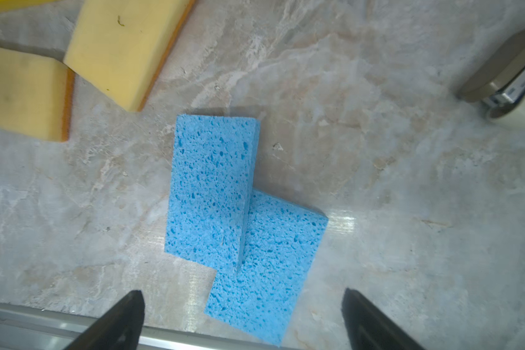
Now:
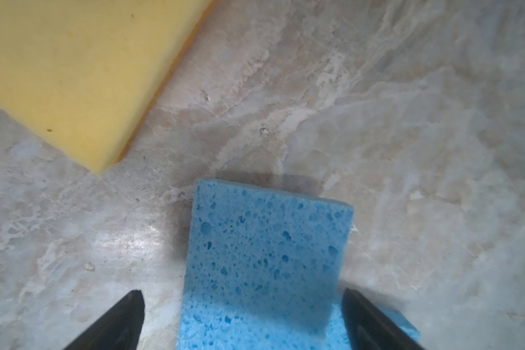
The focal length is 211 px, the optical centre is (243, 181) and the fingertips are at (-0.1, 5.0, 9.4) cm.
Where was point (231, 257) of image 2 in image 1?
[194, 156]
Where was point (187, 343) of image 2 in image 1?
[172, 213]
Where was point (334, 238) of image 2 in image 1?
[246, 137]
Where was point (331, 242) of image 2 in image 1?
[244, 140]
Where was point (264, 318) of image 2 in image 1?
[212, 192]
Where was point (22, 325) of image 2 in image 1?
[92, 208]
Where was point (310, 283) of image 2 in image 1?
[235, 167]
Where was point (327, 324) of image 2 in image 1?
[246, 191]
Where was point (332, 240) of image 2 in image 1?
[245, 139]
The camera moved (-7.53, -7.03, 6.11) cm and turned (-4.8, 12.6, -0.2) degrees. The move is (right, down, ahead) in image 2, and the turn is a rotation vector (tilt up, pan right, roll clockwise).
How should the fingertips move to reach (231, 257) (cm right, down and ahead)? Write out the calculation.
Match in image 1: (194, 156)
Lens distortion: small
Corrected for the turn = (194, 156) rotated by (4.8, -12.6, 0.2) degrees = (141, 135)
Disparity in y = 135 - 257 = -122 px
Pixels from centre = 135 - 181 = -46 px
Depth = (focal length · move down - pixels from centre · move ahead) / disparity = (211 · (-7.03) - (-46) · 6.11) / (-122) = (-1483.33 - (-281.06)) / (-122) = -1202.27 / (-122) = 9.9 cm
Right of the camera ≈ -0.5 cm
Down from the camera ≈ 3.3 cm
From the fingertips = (right, down, depth) - fingertips = (-0.5, 3.3, 9.9) - (-0.1, 5.0, 9.4) = (-0.4, -1.7, 0.5) cm
If I closed now, would that point be between the fingertips? maybe
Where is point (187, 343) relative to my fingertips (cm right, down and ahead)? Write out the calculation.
Match in image 1: (172, 213)
Lens distortion: small
Corrected for the turn = (172, 213) rotated by (4.8, -12.6, 0.2) degrees = (116, 197)
Disparity in y = 197 - 343 = -146 px
Pixels from centre = 197 - 181 = 16 px
Depth = (focal length · move down - pixels from centre · move ahead) / disparity = (211 · (-7.03) - 16 · 6.11) / (-146) = (-1483.33 - 97.76) / (-146) = -1581.09 / (-146) = 10.8 cm
Right of the camera ≈ -2.9 cm
Down from the camera ≈ 7.8 cm
From the fingertips = (right, down, depth) - fingertips = (-2.9, 7.8, 10.8) - (-0.1, 5.0, 9.4) = (-2.8, 2.8, 1.4) cm
If I closed now, would that point be between the fingertips? no
